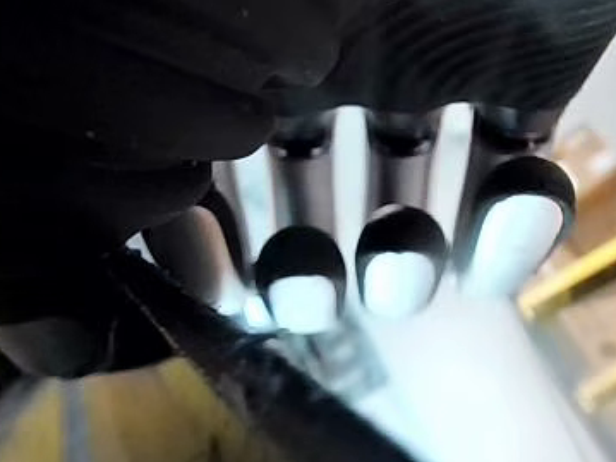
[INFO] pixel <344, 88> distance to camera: 3.7 inches
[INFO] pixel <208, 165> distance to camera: 3.0 inches
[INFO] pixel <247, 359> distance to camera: 2.4 inches
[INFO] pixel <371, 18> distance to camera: 2.9 inches
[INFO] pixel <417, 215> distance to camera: 4.8 inches
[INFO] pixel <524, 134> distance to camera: 4.3 inches
